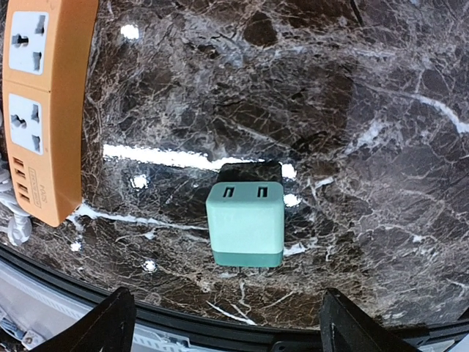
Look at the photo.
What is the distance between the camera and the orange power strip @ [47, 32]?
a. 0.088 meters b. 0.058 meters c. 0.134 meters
a

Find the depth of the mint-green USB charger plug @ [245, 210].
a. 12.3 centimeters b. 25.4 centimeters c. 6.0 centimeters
a

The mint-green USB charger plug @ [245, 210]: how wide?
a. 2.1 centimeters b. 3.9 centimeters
b

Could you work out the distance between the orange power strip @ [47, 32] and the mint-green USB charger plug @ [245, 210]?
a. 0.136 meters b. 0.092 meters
a

